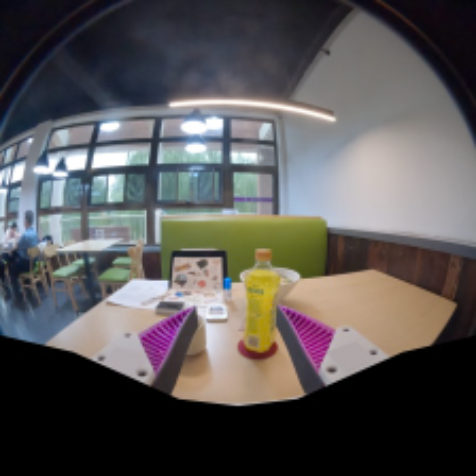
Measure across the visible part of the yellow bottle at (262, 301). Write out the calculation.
True span ≈ 4.8 cm
Edges: (246, 301), (274, 302)
Apparent span = √((274 - 246)² + (302 - 301)²) = 28 px
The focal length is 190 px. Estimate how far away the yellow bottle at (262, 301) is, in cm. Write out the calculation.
Depth = focal length · true span / apparent span = 190 · 4.8 / 28 = 32.6 cm
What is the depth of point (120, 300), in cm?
53.9
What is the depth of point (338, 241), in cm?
129.7
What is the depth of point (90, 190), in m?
2.44
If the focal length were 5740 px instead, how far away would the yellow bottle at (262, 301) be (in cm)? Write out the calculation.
Depth = focal length · true span / apparent span = 5740 · 4.8 / 28 = 984.0 cm
